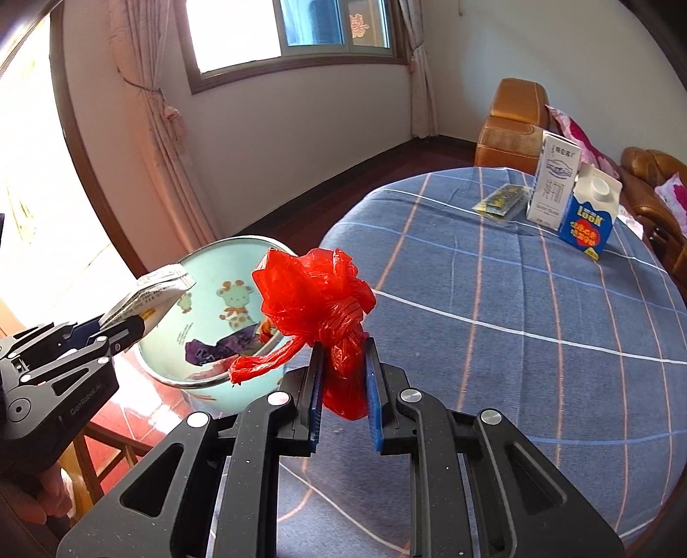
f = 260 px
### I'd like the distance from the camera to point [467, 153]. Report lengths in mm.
2154 mm

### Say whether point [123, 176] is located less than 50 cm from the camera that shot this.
no

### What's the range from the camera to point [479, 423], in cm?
6.1 cm

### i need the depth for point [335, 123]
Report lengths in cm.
145.8 cm

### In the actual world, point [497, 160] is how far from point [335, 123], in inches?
40.5 in

